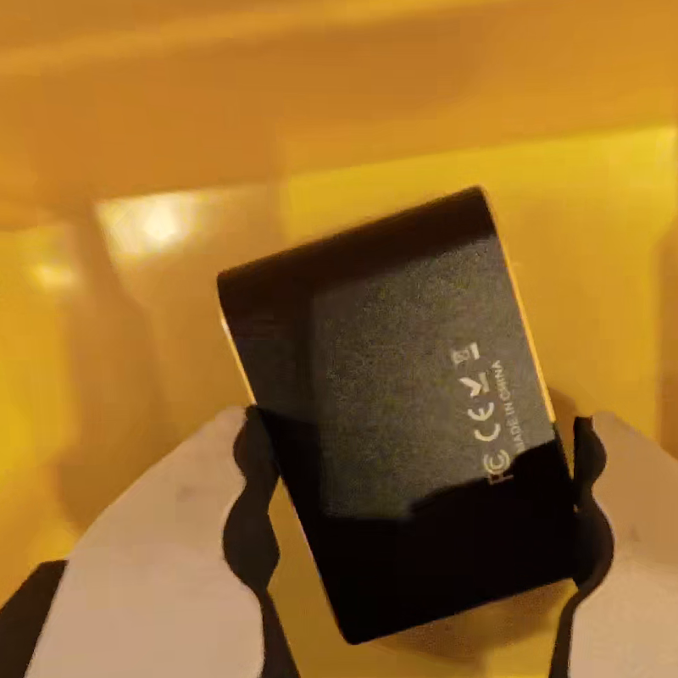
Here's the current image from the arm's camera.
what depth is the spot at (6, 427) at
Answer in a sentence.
The depth of the spot at (6, 427) is 6.8 inches.
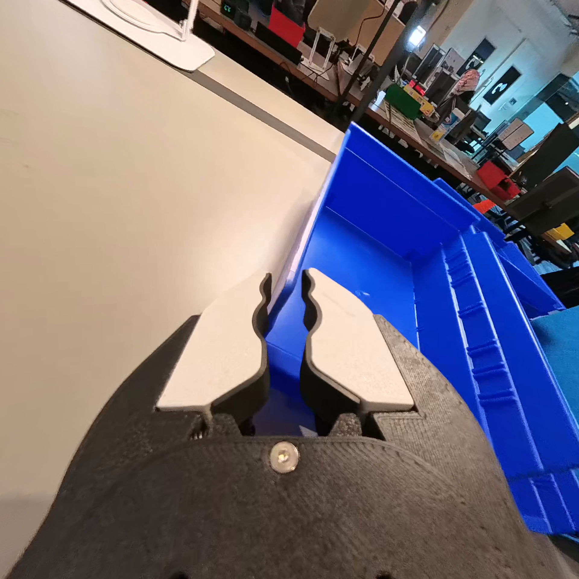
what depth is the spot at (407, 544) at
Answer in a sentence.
The depth of the spot at (407, 544) is 1.5 inches.
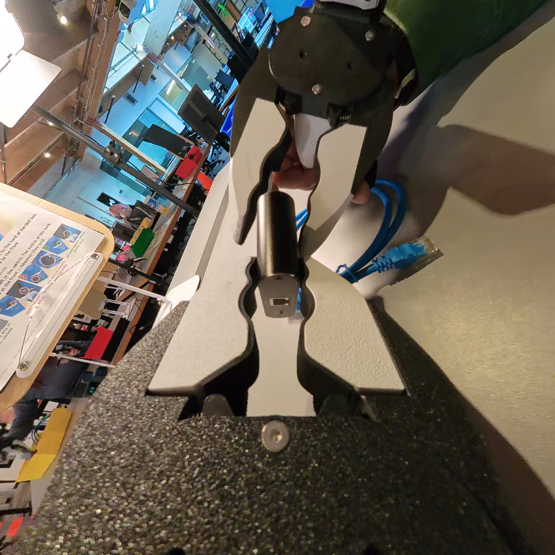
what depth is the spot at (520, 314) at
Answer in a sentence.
The depth of the spot at (520, 314) is 4.5 inches.
